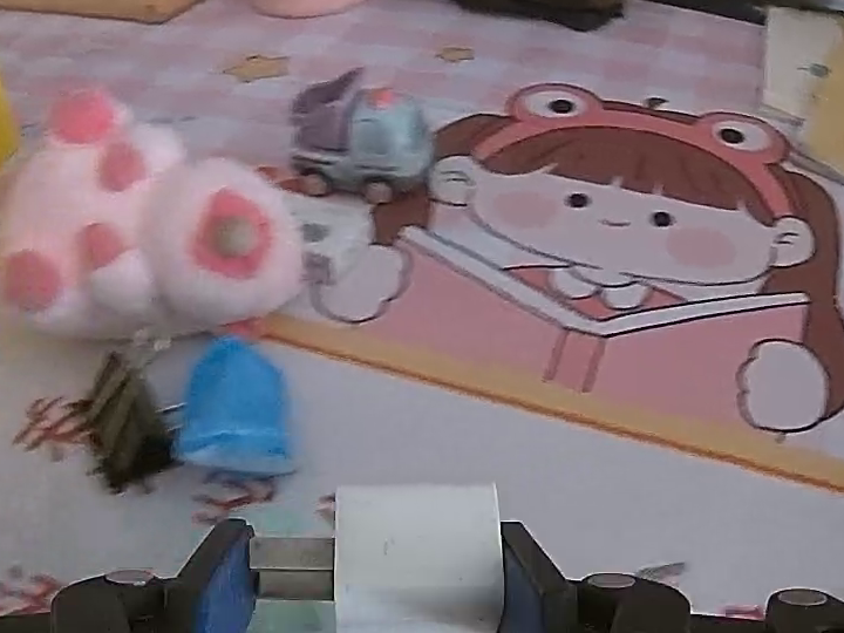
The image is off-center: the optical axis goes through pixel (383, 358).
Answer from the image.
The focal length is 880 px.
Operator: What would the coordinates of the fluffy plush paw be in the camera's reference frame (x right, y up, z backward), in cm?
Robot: (-6.8, 3.0, -27.7)
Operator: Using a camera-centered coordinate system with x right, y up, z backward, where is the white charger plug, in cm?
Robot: (0.8, -3.2, -11.7)
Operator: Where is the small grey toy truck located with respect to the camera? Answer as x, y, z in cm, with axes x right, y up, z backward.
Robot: (0.0, 8.1, -35.6)
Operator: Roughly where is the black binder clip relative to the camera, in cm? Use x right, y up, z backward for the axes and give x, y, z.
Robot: (-7.4, -3.0, -27.0)
